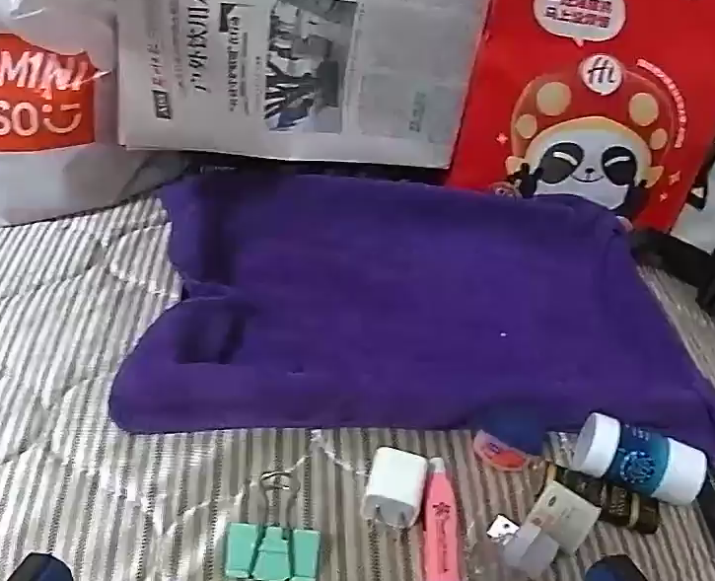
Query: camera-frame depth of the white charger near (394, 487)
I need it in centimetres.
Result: 27.3 centimetres
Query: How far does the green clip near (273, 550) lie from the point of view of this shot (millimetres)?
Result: 248 millimetres
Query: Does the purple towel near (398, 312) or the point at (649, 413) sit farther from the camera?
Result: the purple towel near (398, 312)
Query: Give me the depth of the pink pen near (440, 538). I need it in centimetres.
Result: 26.8 centimetres
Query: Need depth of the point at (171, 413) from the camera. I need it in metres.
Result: 0.296 metres
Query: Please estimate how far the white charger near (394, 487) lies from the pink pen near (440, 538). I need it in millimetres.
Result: 33 millimetres
